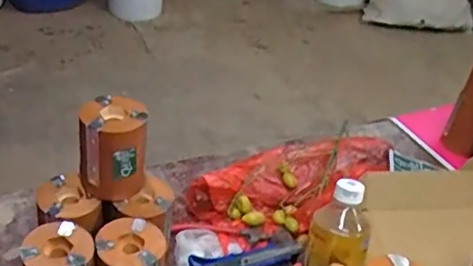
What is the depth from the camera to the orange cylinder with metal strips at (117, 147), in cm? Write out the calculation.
Edges: (115, 95), (110, 201)
Actual span across the line of sight ≈ 12.6 cm
Apparent span = sqrt((115 - 110)^2 + (201 - 95)^2) = 106 px
Focal length ≈ 580 px
Distance = focal length * actual span / apparent span = 580 * 12.6 / 106 = 68.9 cm
